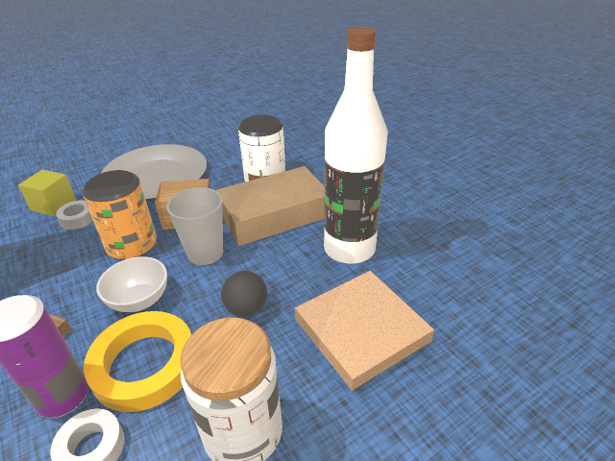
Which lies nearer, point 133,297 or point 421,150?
point 133,297

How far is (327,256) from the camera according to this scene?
0.643 meters

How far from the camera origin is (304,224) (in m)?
0.699

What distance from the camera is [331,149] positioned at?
0.536 m

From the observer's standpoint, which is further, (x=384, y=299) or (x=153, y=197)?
(x=153, y=197)

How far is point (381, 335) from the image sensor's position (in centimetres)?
50.6

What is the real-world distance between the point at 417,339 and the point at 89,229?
20.56 inches

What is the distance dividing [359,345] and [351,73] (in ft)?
0.981

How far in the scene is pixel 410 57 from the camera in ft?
4.280

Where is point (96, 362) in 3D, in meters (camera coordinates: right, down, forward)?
(-0.228, 0.143, 0.484)

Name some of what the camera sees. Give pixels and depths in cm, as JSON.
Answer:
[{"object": "cube", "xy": [47, 192], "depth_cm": 70.9}, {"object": "ball", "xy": [244, 293], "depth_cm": 52.4}]

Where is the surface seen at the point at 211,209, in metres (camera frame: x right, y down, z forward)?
(-0.136, -0.029, 0.637)

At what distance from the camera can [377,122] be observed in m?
0.515

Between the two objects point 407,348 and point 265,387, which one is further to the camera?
point 407,348

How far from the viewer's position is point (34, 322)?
39.1 centimetres

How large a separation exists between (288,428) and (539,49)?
1.359m

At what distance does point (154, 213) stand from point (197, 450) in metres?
0.410

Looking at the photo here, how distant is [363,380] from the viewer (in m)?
0.480
